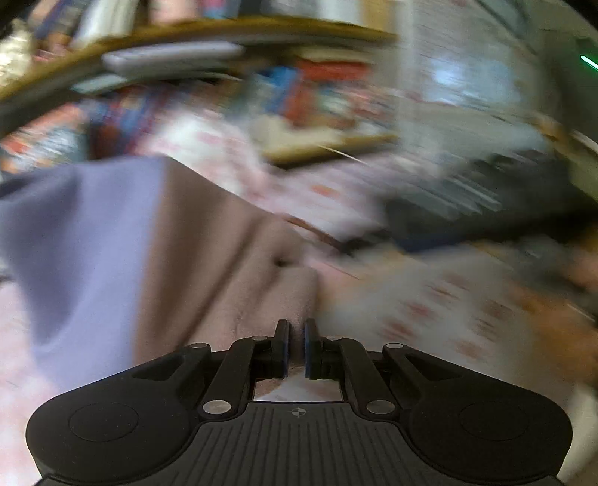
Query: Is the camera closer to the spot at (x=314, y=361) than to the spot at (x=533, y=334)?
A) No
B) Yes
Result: B) Yes
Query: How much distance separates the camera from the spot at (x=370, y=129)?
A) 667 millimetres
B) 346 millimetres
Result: A) 667 millimetres
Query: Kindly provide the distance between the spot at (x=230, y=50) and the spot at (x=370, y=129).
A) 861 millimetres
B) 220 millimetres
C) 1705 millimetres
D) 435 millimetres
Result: D) 435 millimetres
